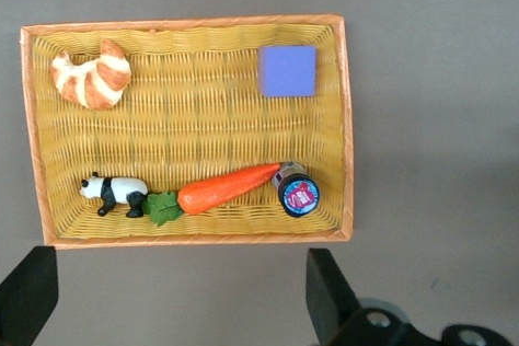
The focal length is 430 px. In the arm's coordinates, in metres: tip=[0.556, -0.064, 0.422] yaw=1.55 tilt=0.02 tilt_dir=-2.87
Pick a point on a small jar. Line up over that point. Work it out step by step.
Small jar: pixel (298, 191)
Going straight down, the gripper lands at: (203, 136)
Gap right in the image: about 0.113 m
Gap up in the image: about -0.057 m
Image right, in the arm's axes = (cos(yaw), sin(yaw)) = (cos(1.55), sin(1.55)) = (0.021, 1.000)
Image up, in the arm's axes = (-sin(yaw), cos(yaw)) = (-1.000, 0.021)
Move = gap right * image right + gap up * image up = 0.113 * (0.021, 1.000) + (-0.057) * (-1.000, 0.021) = (0.059, 0.112) m
Target = tip + move = (0.556, -0.064) + (0.059, 0.112) = (0.615, 0.048) m
Length of the move = sqrt(0.059^2 + 0.112^2) = 0.127 m
Lined up already (within 0.02 m)? 0.127 >= 0.02, so no
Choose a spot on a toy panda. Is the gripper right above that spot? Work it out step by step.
Toy panda: pixel (115, 191)
Going straight down, the gripper lands at: (203, 136)
Gap right in the image: about -0.118 m
Gap up in the image: about -0.067 m
Image right, in the arm's axes = (cos(yaw), sin(yaw)) = (cos(1.55), sin(1.55)) = (0.021, 1.000)
Image up, in the arm's axes = (-sin(yaw), cos(yaw)) = (-1.000, 0.021)
Move = gap right * image right + gap up * image up = -0.118 * (0.021, 1.000) + (-0.067) * (-1.000, 0.021) = (0.065, -0.119) m
Target = tip + move = (0.556, -0.064) + (0.065, -0.119) = (0.621, -0.183) m
Length of the move = sqrt(0.065^2 + (-0.119)^2) = 0.136 m
Lined up (within 0.02 m)? 0.136 >= 0.02, so no
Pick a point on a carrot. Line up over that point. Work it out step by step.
Carrot: pixel (198, 196)
Going straight down, the gripper lands at: (203, 136)
Gap right in the image: about -0.006 m
Gap up in the image: about -0.075 m
Image right, in the arm's axes = (cos(yaw), sin(yaw)) = (cos(1.55), sin(1.55)) = (0.021, 1.000)
Image up, in the arm's axes = (-sin(yaw), cos(yaw)) = (-1.000, 0.021)
Move = gap right * image right + gap up * image up = -0.006 * (0.021, 1.000) + (-0.075) * (-1.000, 0.021) = (0.075, -0.008) m
Target = tip + move = (0.556, -0.064) + (0.075, -0.008) = (0.631, -0.072) m
Length of the move = sqrt(0.075^2 + (-0.008)^2) = 0.075 m
Lined up already (within 0.02 m)? 0.075 >= 0.02, so no
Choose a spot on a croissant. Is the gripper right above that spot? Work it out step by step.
Croissant: pixel (93, 83)
Going straight down, the gripper lands at: (203, 136)
Gap right in the image: about -0.135 m
Gap up in the image: about 0.075 m
Image right, in the arm's axes = (cos(yaw), sin(yaw)) = (cos(1.55), sin(1.55)) = (0.021, 1.000)
Image up, in the arm's axes = (-sin(yaw), cos(yaw)) = (-1.000, 0.021)
Move = gap right * image right + gap up * image up = -0.135 * (0.021, 1.000) + 0.075 * (-1.000, 0.021) = (-0.078, -0.133) m
Target = tip + move = (0.556, -0.064) + (-0.078, -0.133) = (0.478, -0.197) m
Length of the move = sqrt((-0.078)^2 + (-0.133)^2) = 0.154 m
Lined up (within 0.02 m)? 0.154 >= 0.02, so no
